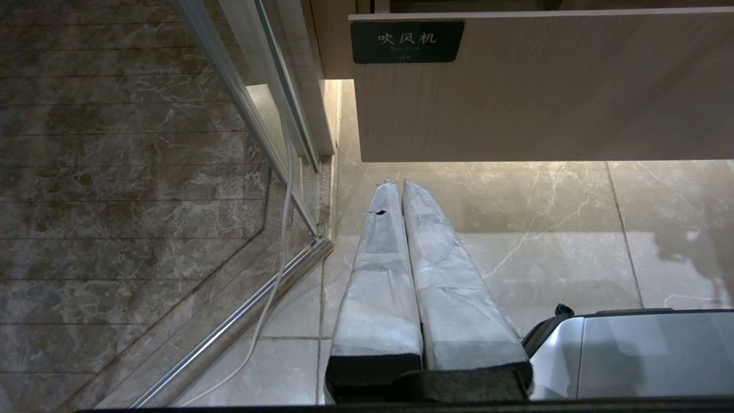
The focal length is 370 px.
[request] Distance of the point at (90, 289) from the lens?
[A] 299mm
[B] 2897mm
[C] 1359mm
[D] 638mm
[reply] D
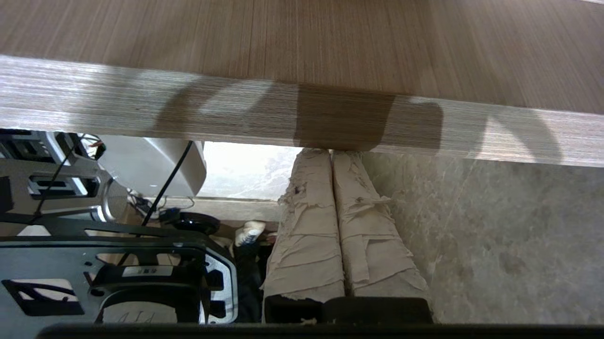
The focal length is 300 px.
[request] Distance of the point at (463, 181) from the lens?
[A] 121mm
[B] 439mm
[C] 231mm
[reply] B
